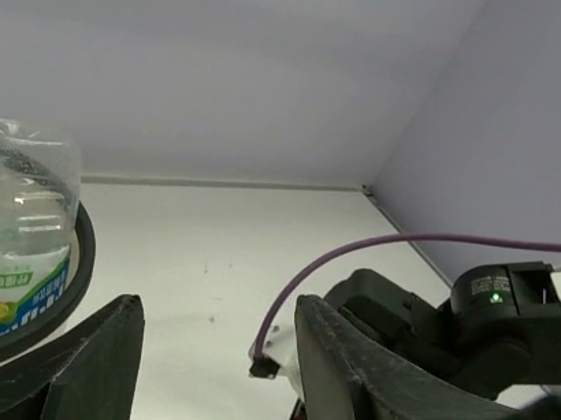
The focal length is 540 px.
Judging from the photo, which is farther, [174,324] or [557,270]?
[174,324]

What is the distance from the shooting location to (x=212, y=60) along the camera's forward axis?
795 mm

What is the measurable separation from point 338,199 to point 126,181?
41.7 cm

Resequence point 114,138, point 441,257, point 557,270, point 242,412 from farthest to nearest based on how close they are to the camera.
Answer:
point 441,257
point 114,138
point 242,412
point 557,270

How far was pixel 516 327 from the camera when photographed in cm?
33.8

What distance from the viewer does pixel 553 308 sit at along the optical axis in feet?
1.116

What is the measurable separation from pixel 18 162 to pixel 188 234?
0.481 meters

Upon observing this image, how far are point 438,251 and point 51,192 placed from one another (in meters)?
0.860

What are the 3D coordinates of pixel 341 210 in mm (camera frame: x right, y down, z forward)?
(112, 1, 1016)

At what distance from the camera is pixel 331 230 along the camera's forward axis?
94.0cm

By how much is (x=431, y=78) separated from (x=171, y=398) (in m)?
0.787

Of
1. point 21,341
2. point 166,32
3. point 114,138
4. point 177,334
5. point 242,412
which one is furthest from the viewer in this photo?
point 114,138

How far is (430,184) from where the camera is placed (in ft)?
3.480

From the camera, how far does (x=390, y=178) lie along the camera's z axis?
44.84 inches

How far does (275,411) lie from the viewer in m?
0.576

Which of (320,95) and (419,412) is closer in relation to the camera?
(419,412)

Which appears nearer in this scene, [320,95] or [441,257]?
[320,95]

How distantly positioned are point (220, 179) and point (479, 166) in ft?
1.503

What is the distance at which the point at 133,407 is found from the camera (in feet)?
1.657

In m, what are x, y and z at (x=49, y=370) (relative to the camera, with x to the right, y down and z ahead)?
(-0.039, 0.027, 0.086)

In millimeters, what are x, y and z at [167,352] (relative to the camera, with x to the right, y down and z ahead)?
(-125, 158, 577)

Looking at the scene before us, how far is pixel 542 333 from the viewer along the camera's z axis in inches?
13.29

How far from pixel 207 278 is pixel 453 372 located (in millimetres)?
411
